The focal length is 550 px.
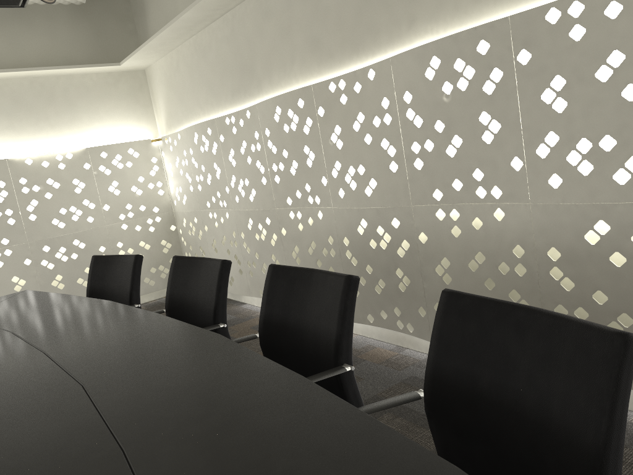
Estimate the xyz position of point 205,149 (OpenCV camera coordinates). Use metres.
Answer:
(-0.82, -0.65, 4.05)

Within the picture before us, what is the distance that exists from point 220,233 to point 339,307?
294 centimetres

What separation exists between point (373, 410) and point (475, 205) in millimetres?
1317

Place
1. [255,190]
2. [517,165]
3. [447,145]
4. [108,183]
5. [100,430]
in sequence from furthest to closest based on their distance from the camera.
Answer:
1. [108,183]
2. [255,190]
3. [447,145]
4. [517,165]
5. [100,430]

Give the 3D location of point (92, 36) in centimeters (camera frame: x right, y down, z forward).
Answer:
(-188, -169, 460)

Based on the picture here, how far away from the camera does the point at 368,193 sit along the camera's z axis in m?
2.79

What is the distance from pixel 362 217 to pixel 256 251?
1.24 meters

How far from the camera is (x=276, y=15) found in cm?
307

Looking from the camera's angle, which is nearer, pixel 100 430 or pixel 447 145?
pixel 100 430

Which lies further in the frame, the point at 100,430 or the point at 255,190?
the point at 255,190

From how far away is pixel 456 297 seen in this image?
3.59 feet

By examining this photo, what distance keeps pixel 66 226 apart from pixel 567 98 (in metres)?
3.85

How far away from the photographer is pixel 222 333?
1.93 meters

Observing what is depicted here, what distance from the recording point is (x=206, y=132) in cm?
395

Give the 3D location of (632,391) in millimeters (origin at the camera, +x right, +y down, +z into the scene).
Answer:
(1096, 535, 1900)

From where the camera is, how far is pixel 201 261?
6.90 feet

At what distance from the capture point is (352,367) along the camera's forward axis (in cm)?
135

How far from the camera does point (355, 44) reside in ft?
8.57

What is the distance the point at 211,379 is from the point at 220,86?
3.02 m

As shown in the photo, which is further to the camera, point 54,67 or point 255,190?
point 54,67

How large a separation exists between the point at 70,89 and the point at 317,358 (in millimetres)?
3963

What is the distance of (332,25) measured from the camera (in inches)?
107

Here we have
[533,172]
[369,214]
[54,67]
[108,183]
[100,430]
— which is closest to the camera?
[100,430]
